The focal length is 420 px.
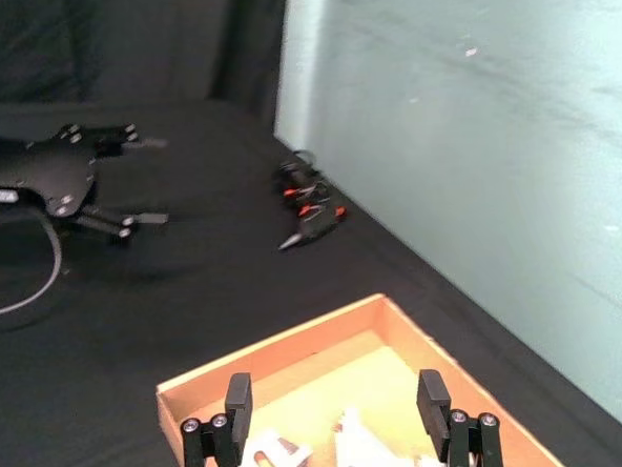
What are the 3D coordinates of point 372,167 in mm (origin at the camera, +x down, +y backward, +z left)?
(-146, -924, -136)

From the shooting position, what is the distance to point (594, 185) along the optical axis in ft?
1.873

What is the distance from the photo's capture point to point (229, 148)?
24.58 inches

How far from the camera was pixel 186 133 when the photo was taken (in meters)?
0.639

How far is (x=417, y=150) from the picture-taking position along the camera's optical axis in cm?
81.1

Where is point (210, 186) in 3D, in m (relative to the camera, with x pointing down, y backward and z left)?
(-0.060, -0.530, 0.129)

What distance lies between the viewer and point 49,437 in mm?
255

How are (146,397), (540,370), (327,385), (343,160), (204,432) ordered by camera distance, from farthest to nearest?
(343,160), (540,370), (327,385), (146,397), (204,432)

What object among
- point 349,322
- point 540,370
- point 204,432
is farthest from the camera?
point 540,370

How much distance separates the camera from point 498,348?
15.52 inches

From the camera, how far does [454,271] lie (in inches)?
31.35

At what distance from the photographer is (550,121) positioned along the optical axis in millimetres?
602

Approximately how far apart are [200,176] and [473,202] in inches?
18.52

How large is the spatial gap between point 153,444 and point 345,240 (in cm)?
29.8

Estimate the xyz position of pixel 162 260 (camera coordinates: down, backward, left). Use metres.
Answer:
(0.026, -0.403, 0.146)

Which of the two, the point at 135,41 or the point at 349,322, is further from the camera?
the point at 135,41

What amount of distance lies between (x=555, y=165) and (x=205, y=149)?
0.512 meters

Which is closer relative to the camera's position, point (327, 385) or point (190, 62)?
point (327, 385)

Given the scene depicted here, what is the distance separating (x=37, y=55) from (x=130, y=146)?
523mm

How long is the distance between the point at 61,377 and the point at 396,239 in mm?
375

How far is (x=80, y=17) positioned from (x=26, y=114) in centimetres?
21.7

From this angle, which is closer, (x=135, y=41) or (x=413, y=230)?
(x=135, y=41)

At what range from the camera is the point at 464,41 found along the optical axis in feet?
2.252
